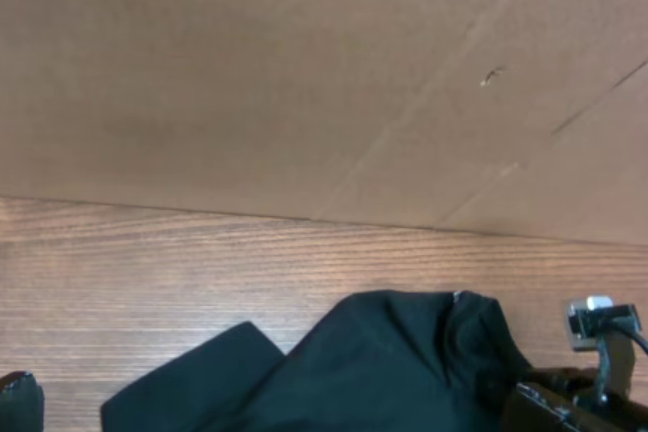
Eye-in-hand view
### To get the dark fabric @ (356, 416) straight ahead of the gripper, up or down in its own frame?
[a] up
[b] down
b

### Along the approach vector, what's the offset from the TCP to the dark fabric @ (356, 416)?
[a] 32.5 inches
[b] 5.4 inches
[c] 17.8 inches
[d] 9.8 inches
d

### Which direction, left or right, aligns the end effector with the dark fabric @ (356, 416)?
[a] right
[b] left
a

